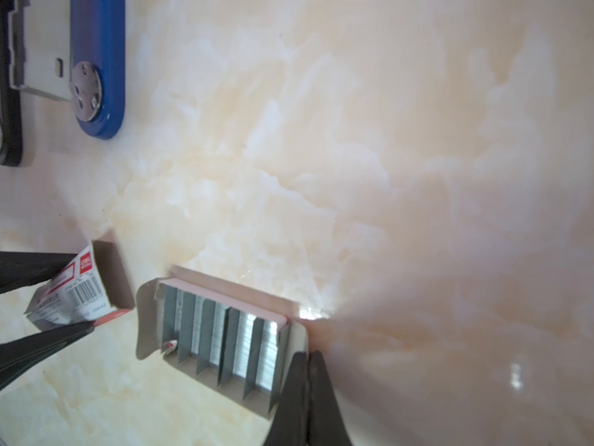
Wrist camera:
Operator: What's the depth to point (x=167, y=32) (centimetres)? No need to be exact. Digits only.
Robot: 12
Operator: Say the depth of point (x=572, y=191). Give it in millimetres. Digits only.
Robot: 62
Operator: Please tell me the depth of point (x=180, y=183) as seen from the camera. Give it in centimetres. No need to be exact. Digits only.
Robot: 13
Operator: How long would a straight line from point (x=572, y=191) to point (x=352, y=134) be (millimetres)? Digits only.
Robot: 61
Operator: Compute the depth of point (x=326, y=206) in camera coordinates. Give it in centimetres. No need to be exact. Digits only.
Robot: 9
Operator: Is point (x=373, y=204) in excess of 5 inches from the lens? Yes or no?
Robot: no
